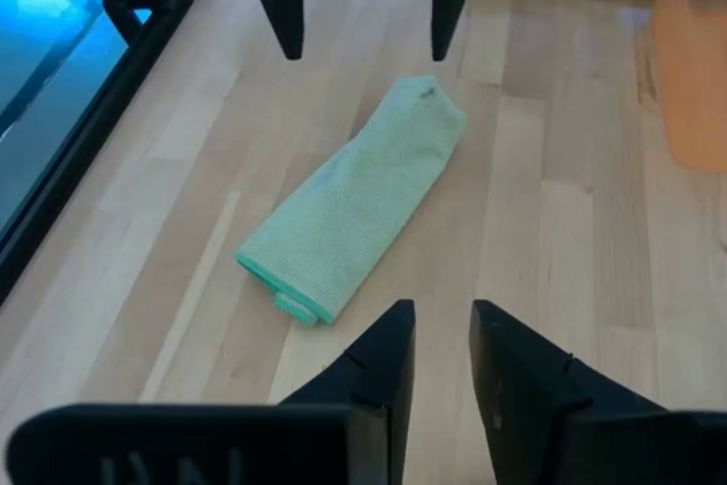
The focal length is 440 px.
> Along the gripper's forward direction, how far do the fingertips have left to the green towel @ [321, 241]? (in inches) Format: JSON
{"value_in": 9.3}
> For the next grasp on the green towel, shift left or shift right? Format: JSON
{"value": "left"}
